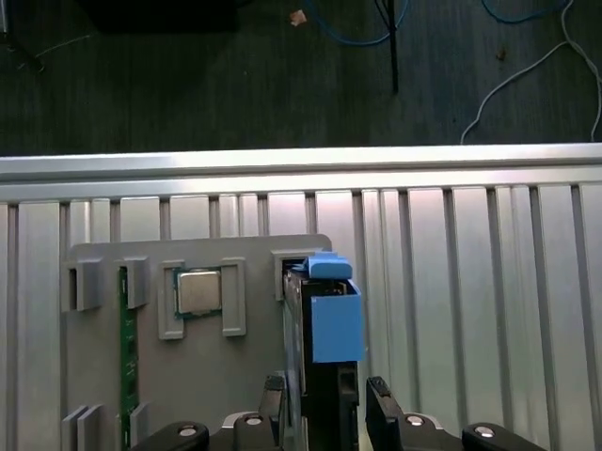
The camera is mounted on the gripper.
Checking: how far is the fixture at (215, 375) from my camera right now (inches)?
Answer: 11.3 in.
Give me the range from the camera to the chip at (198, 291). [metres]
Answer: The depth is 0.281 m.
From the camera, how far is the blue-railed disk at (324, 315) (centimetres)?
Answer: I'd say 14.6 cm.
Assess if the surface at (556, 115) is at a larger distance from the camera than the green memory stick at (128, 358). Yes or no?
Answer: Yes
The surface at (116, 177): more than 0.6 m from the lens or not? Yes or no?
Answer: No
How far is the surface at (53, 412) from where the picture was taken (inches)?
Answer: Around 11.1 in.
